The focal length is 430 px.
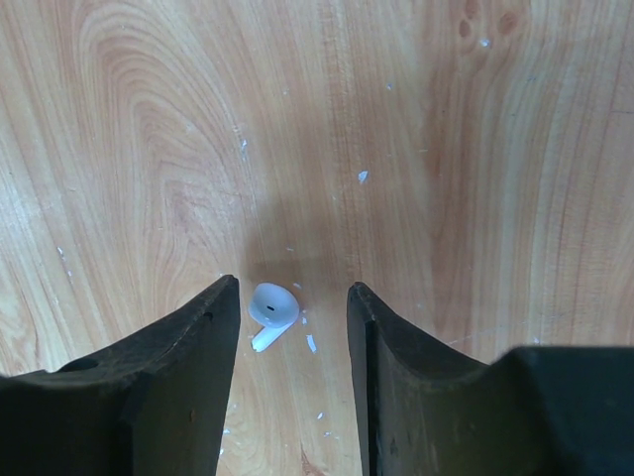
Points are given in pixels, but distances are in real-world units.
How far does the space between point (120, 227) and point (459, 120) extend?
12.3cm

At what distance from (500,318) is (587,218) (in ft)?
0.147

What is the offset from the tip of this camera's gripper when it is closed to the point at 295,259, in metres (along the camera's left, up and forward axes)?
(-0.001, 0.009, 0.005)

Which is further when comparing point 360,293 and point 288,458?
point 288,458

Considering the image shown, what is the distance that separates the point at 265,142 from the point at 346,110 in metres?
0.028

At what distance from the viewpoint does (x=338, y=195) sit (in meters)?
0.143

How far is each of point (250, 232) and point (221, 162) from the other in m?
0.027

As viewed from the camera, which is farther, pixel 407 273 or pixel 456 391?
pixel 407 273

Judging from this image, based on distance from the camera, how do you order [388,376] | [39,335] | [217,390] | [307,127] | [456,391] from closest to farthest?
[456,391] < [388,376] < [217,390] < [307,127] < [39,335]

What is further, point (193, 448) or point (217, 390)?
point (217, 390)

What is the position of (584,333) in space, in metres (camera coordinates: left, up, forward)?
(-0.096, -0.034, 0.154)

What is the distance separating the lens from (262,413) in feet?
0.612

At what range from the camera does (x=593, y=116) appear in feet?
0.408

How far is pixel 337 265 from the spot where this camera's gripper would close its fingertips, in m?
0.018

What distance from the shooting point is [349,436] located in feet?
0.614

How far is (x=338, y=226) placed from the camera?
0.147 meters

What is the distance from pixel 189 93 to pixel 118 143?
3.2 cm

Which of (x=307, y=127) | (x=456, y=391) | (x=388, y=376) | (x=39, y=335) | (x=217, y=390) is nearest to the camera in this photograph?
(x=456, y=391)

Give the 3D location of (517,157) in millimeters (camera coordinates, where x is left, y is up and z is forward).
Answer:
(-62, 25, 131)

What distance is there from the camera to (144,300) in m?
0.168

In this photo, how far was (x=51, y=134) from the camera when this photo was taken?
0.472 ft

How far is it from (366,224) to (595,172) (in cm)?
7.2

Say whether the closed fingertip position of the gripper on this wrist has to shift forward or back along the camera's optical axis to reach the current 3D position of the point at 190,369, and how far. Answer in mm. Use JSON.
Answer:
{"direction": "back", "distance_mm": 62}

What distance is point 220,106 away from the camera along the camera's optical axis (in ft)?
0.440

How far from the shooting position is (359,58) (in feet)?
0.408

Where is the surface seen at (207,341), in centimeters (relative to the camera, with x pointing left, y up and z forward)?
(2.6, -2.5, 10.0)

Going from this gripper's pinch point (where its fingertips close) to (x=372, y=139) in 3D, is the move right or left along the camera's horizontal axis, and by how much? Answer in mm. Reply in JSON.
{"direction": "right", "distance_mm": 26}
